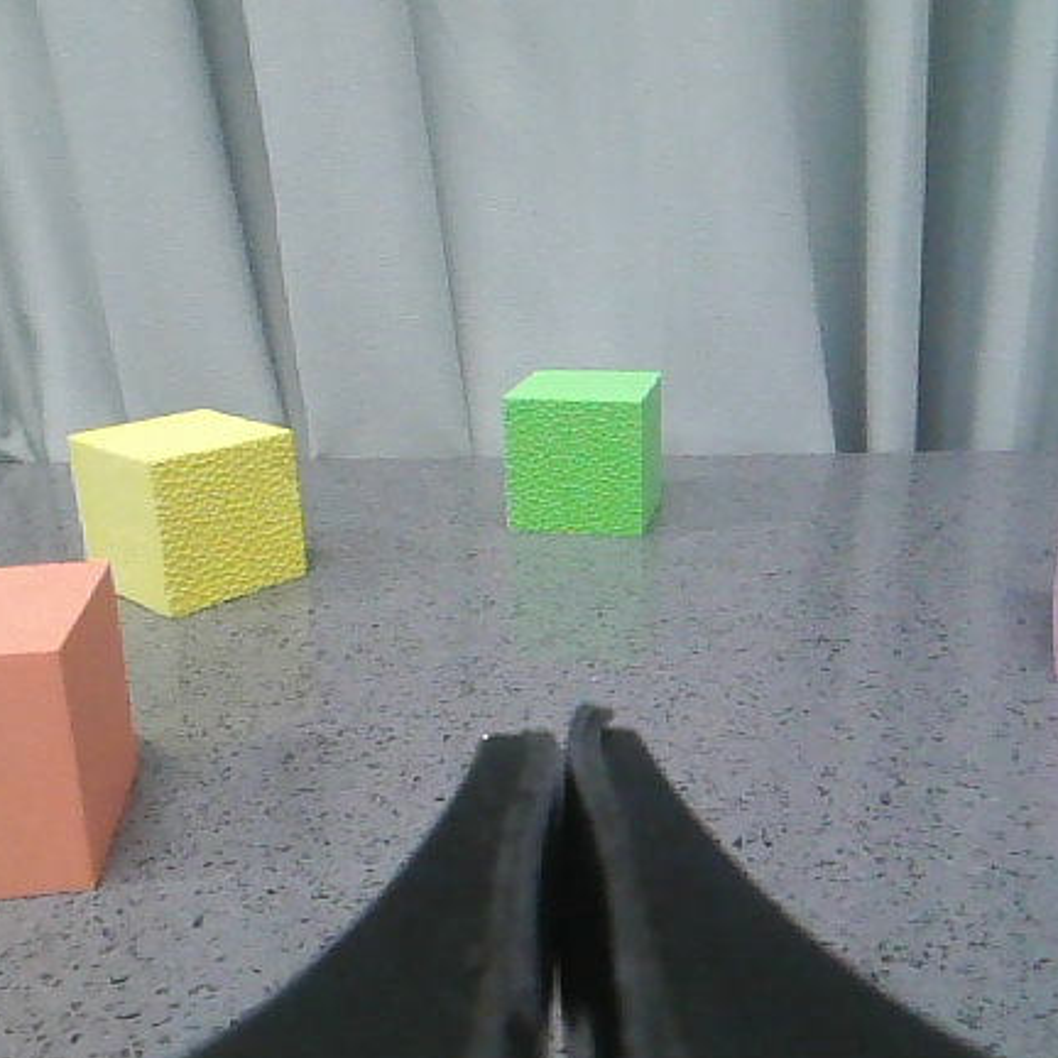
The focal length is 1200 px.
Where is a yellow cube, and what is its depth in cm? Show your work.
Location: (189, 498)
Opposite edges: (83, 532), (297, 492)
Size in pixels = sqrt((297 - 83)^2 + (532 - 492)^2) = 218 px
Real size ≈ 8.4 cm
Distance from the camera = focal length * real size / size in pixels = 1200 * 8.4 / 218 = 46.2 cm
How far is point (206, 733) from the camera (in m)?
0.359
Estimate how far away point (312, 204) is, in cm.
59.8
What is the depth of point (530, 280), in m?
0.633
